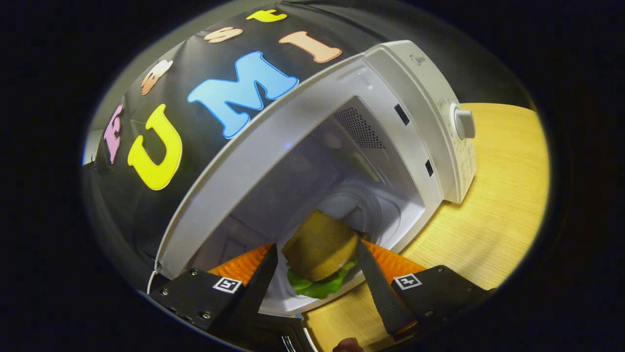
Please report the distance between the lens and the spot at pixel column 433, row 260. 13.9 centimetres
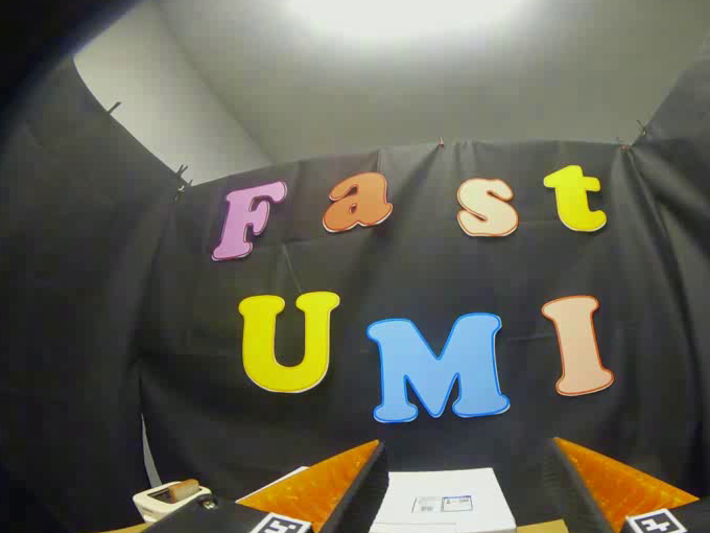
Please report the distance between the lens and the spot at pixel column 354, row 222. 105.8 centimetres
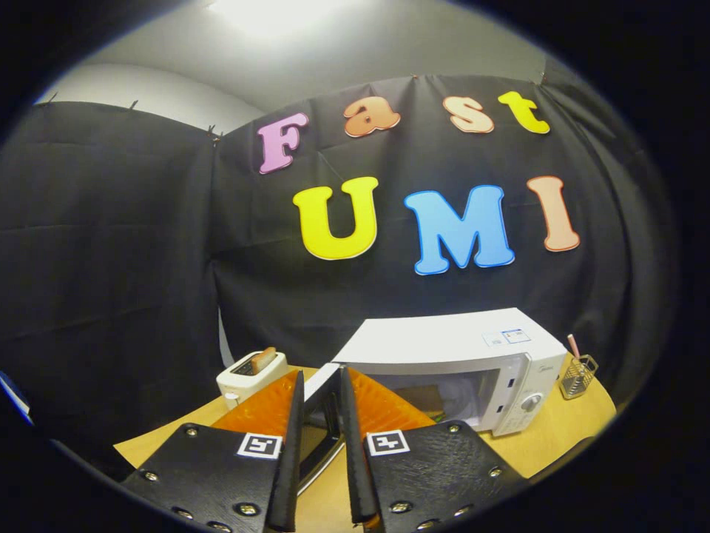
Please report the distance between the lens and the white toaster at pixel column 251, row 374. 46.1 centimetres
